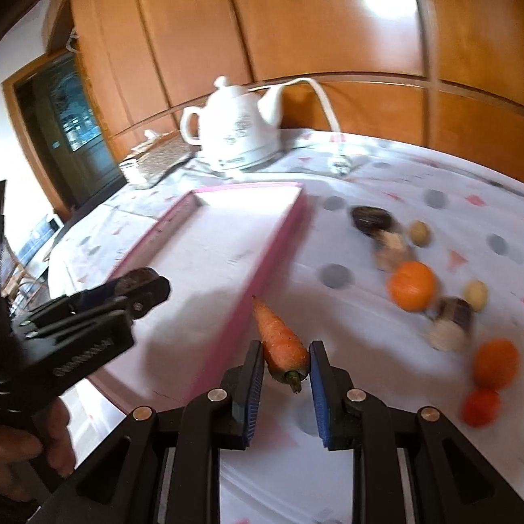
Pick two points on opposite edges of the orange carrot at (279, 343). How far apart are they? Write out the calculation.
Actual size ≈ 1.7 cm
Opposite edges: (264, 348), (298, 337)
Size in pixels = √((298 − 264)² + (348 − 337)²) = 36 px
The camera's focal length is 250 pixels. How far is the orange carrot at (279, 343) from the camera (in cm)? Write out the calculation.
Distance from the camera = focal length × actual size ÷ size in pixels = 250 × 1.7 ÷ 36 = 11.8 cm
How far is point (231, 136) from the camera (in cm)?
36.9
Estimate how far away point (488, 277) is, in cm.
19.1
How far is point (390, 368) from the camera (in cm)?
15.8
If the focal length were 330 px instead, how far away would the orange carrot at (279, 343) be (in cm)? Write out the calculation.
Distance from the camera = focal length × actual size ÷ size in pixels = 330 × 1.7 ÷ 36 = 15.6 cm
